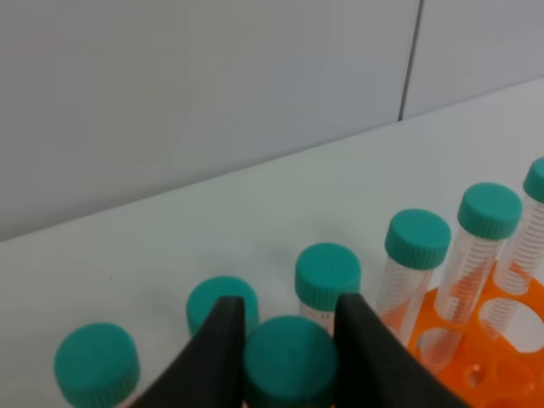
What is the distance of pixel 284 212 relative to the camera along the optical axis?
37.9 centimetres

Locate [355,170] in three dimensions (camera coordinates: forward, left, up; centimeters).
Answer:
(42.3, -6.5, 3.0)

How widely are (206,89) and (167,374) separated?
0.982 ft

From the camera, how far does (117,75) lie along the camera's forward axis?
0.326 metres

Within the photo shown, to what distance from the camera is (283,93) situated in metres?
0.401

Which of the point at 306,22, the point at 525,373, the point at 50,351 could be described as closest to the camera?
the point at 525,373

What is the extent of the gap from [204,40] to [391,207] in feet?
0.585

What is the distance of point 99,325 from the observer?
15.4 cm

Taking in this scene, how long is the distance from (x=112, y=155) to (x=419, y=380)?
0.313 metres

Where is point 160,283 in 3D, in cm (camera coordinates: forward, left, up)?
(32.0, 7.2, -4.7)

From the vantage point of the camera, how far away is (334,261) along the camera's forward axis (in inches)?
6.80

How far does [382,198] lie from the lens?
15.53 inches

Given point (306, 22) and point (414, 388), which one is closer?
point (414, 388)

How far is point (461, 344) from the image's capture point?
247 mm

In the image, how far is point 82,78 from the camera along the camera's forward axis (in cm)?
31.6

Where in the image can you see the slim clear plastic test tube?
(291, 360)

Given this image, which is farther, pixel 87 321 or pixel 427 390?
pixel 87 321

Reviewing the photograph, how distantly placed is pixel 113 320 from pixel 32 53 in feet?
0.518
